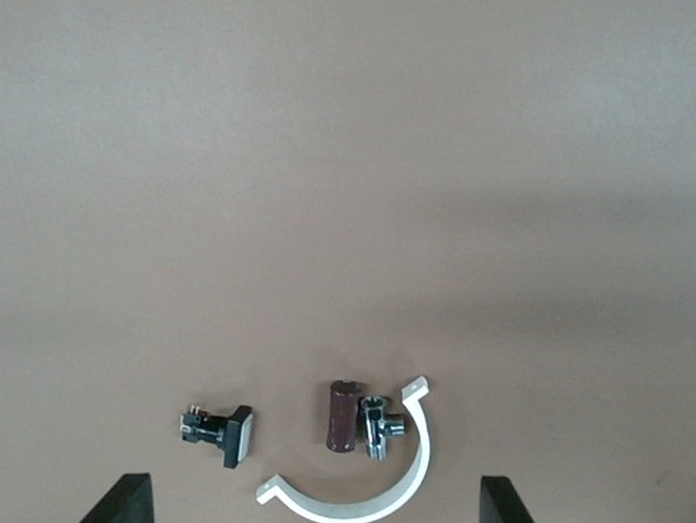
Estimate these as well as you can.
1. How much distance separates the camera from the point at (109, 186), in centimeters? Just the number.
47.8
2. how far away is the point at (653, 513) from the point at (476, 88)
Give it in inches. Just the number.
18.2
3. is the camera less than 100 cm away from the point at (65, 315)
yes
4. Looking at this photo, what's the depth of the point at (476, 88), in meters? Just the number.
0.466
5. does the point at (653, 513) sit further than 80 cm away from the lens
no
